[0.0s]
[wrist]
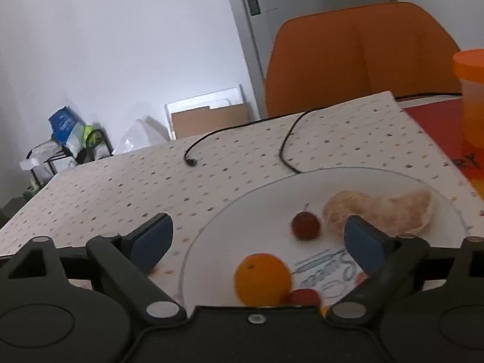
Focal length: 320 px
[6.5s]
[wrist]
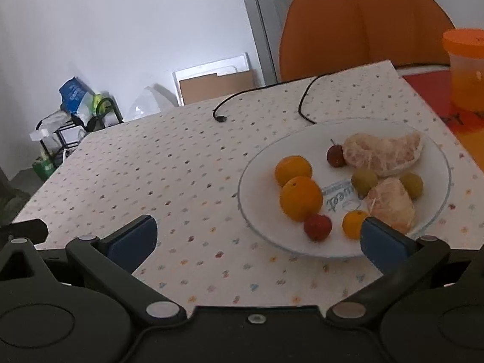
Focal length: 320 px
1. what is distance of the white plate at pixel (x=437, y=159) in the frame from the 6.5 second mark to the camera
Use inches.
About 11 inches.
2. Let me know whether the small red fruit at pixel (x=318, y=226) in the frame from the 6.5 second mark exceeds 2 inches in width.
No.
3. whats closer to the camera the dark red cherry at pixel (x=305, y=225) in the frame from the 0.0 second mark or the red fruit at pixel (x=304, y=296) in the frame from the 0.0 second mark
The red fruit.
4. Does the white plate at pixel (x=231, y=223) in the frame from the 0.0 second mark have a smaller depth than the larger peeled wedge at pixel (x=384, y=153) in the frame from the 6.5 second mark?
Yes.
